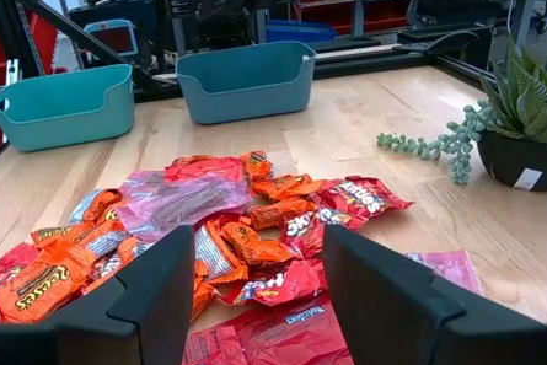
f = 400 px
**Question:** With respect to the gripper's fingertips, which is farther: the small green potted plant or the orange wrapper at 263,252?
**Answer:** the small green potted plant

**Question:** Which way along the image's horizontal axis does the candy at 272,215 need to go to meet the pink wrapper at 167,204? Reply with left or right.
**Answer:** left

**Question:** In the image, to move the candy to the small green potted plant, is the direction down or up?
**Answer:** up

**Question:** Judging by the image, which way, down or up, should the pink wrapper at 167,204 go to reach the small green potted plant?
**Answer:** up

